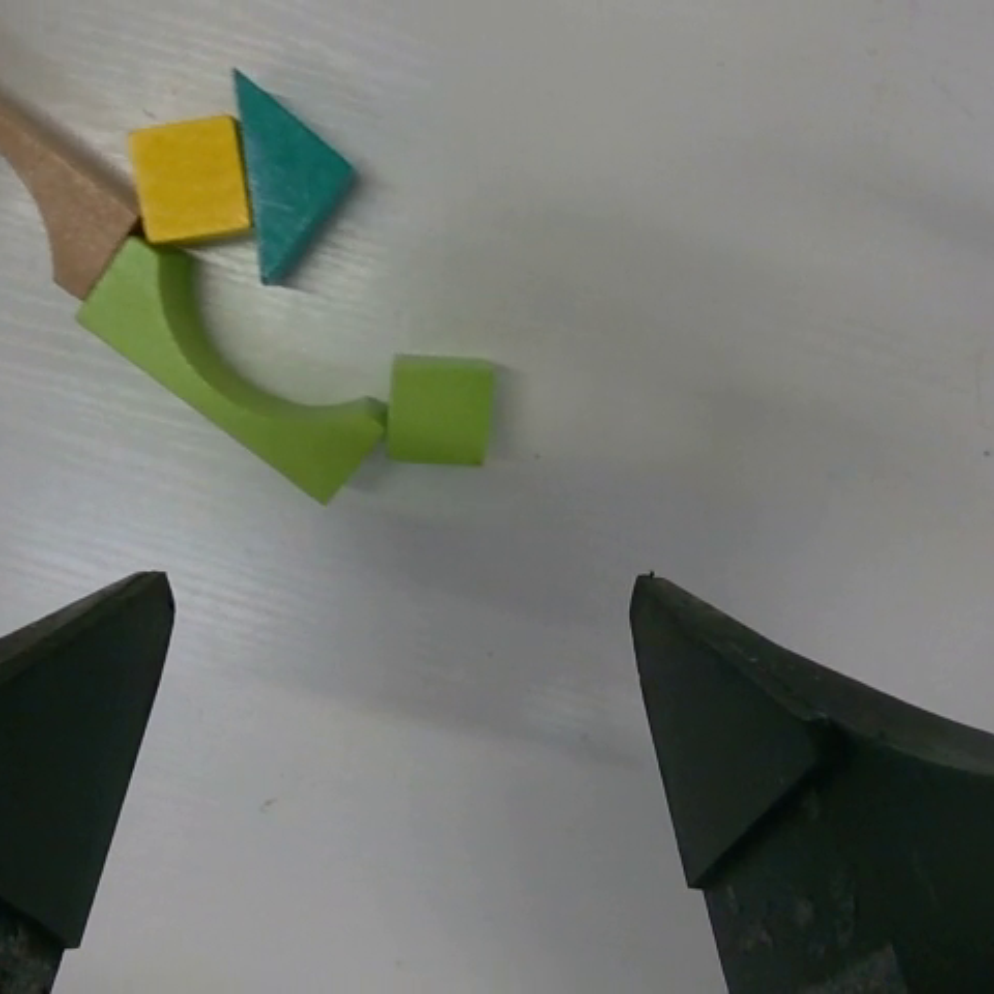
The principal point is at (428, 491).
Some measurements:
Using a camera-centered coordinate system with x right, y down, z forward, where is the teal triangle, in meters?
[-0.029, -0.071, 0.182]

